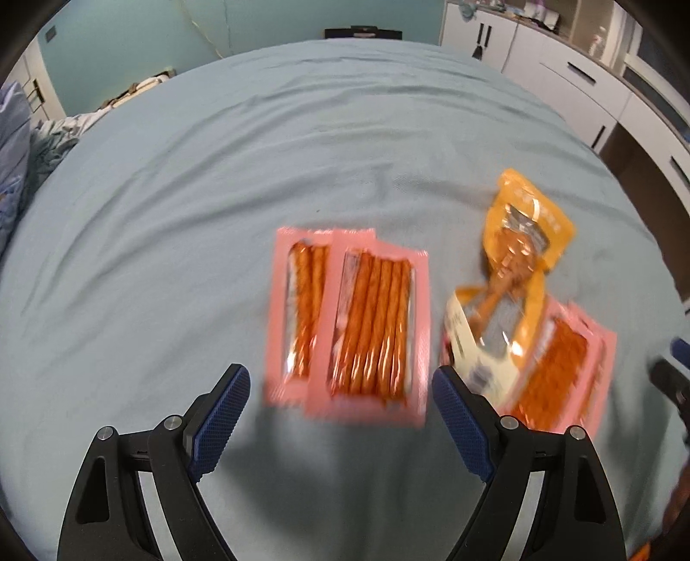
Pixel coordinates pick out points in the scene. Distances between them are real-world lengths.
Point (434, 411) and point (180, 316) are 6.6 inches apart.
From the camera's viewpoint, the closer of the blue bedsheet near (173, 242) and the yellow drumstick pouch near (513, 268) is the yellow drumstick pouch.
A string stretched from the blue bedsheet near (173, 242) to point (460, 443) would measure 8.8 inches.
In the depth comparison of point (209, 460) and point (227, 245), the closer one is point (209, 460).
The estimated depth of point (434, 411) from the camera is 5.2 inches.
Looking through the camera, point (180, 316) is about 6.0 inches away.
